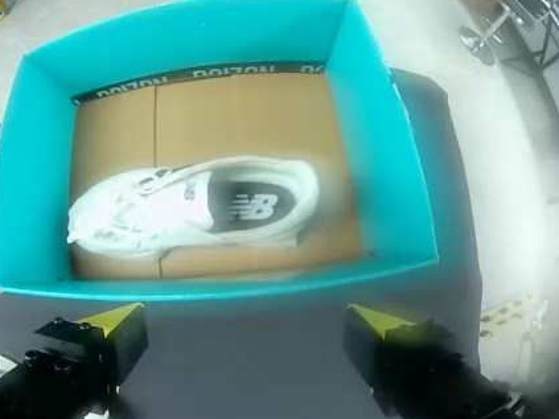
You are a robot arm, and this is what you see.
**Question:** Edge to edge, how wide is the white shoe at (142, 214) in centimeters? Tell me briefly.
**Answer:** About 7.1 cm across.

